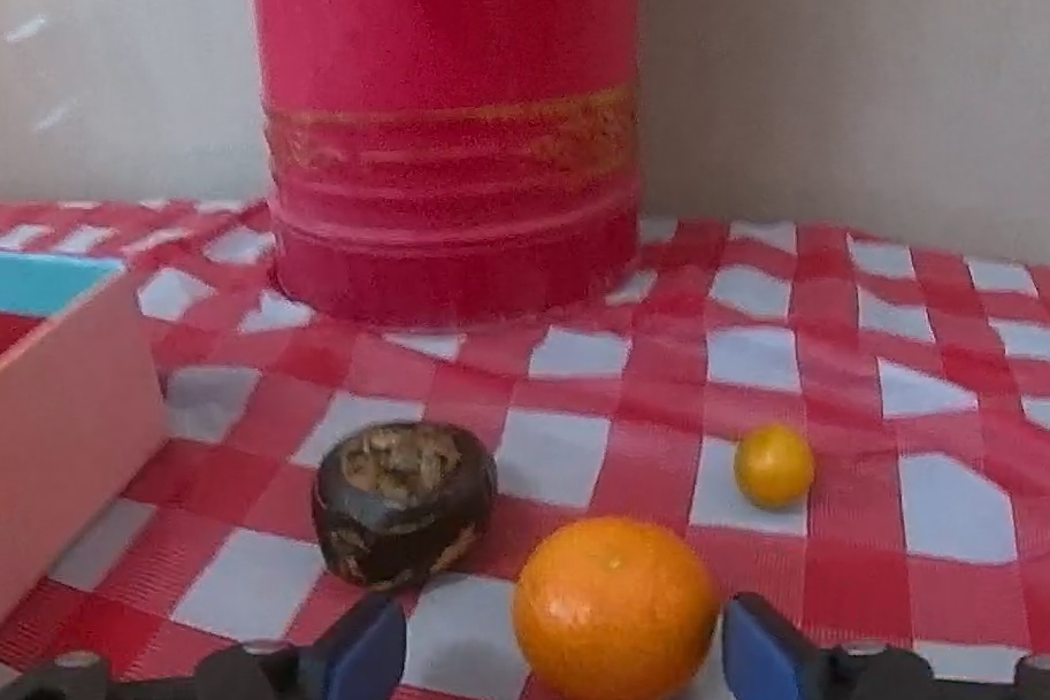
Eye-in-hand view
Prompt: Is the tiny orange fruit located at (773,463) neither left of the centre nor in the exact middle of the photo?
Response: yes

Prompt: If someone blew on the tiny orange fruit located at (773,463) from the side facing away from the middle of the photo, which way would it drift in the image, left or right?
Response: left

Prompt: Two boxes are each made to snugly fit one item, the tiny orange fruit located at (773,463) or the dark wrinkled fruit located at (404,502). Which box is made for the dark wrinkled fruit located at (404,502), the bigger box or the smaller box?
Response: the bigger box

